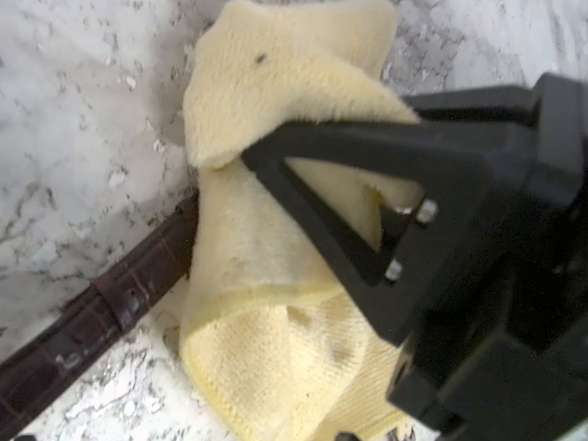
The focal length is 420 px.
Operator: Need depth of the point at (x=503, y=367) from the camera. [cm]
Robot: Around 11.0cm.
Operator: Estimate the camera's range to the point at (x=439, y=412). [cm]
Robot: It's 12.6cm away.
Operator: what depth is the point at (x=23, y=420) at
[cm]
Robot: Somewhere near 11.0cm.
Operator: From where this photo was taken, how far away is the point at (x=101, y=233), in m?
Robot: Estimated at 0.133m.
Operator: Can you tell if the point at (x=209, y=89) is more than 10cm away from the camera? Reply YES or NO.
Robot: YES.
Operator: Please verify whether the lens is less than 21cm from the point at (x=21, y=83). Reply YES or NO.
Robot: YES.
